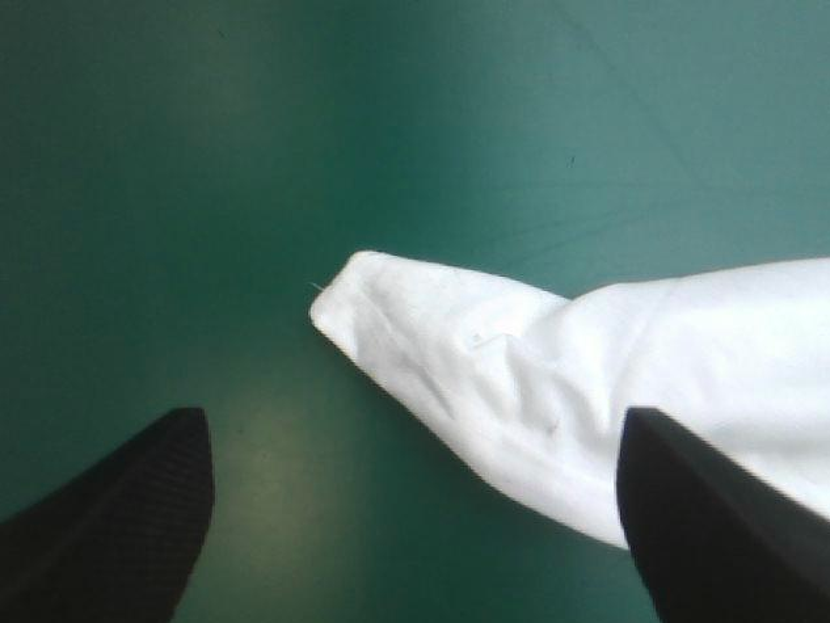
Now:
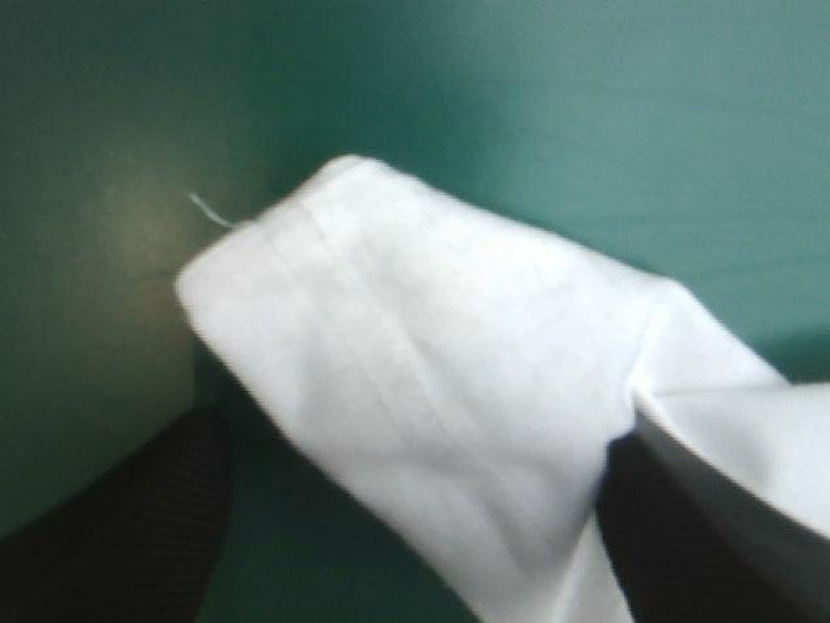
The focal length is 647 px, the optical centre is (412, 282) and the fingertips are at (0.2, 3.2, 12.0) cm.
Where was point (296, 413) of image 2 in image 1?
[355, 353]
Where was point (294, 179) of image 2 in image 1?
[339, 266]
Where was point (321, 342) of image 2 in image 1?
[359, 323]
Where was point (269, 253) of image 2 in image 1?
[335, 295]
